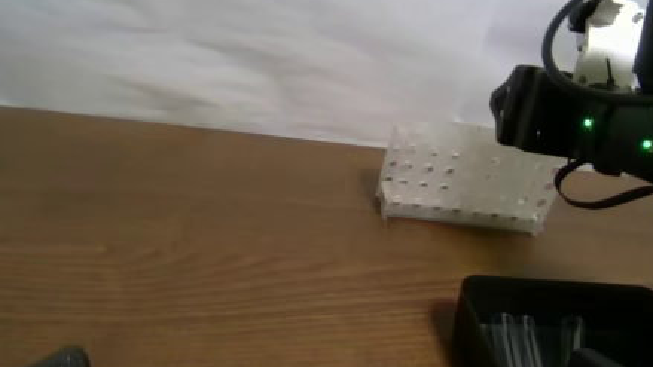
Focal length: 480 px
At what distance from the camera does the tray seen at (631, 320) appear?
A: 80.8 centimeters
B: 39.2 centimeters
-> B
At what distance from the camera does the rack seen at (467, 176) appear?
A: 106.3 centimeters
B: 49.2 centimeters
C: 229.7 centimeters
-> B
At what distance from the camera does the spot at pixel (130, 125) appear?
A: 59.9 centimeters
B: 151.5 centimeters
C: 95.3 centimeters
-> A
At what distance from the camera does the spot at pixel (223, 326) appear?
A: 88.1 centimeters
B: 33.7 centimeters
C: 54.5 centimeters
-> B
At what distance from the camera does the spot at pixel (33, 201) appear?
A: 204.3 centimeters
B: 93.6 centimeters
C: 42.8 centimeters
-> C
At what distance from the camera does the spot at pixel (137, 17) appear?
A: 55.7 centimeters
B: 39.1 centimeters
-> A
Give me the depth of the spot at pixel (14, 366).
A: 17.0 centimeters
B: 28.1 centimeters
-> B
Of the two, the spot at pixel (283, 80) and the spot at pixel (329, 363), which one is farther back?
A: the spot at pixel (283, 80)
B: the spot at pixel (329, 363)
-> A
